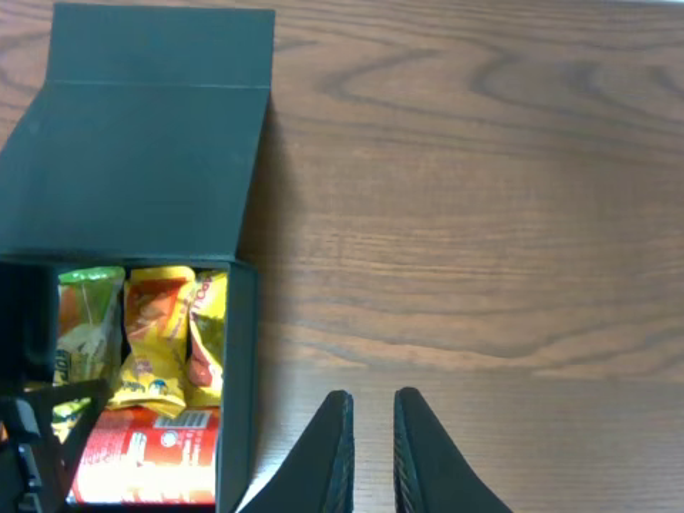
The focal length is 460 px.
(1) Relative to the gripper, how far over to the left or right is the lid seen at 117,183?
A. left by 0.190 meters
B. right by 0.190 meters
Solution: A
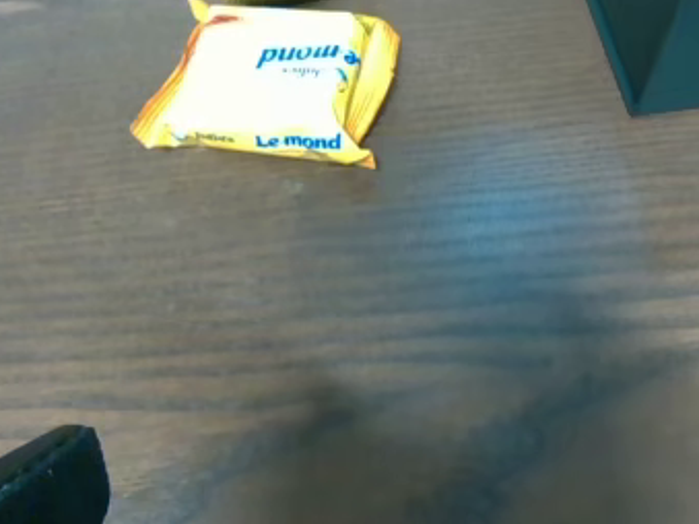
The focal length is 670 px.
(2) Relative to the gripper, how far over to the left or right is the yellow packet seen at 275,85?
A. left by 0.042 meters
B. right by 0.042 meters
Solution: A
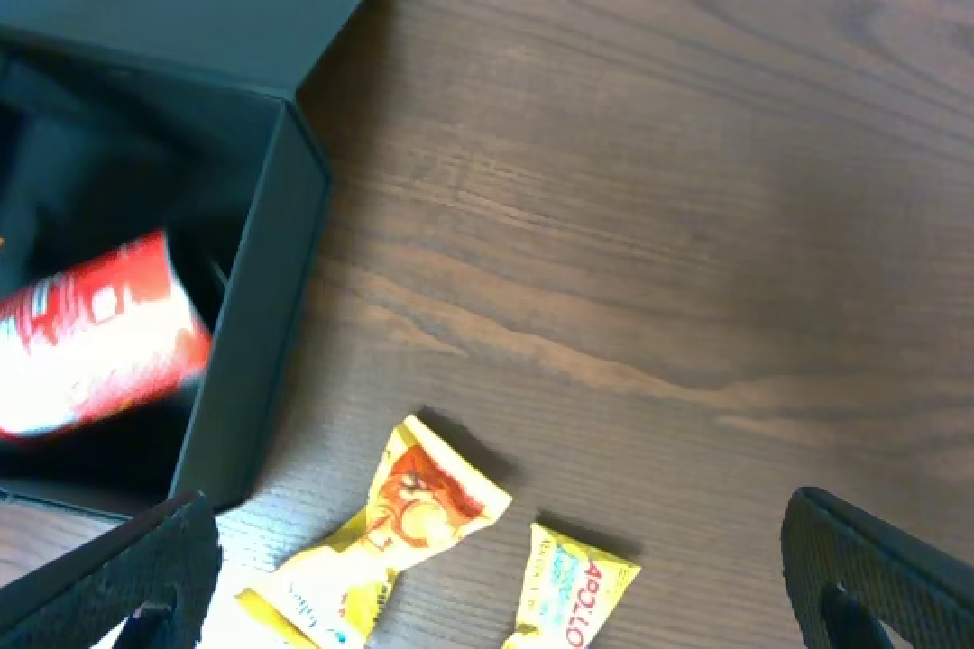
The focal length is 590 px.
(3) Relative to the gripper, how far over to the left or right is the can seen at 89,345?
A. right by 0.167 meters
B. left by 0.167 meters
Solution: B
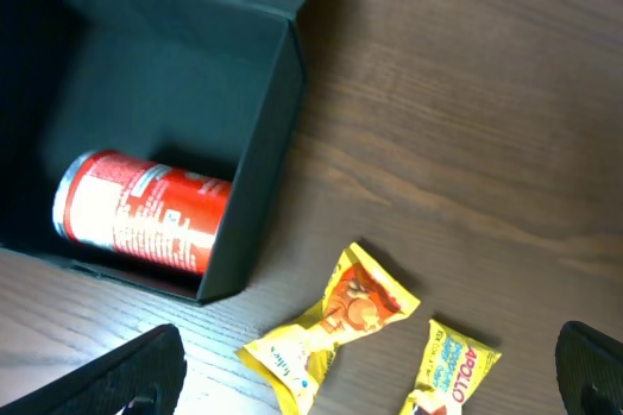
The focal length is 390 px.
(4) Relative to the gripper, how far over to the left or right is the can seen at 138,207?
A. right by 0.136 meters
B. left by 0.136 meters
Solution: B
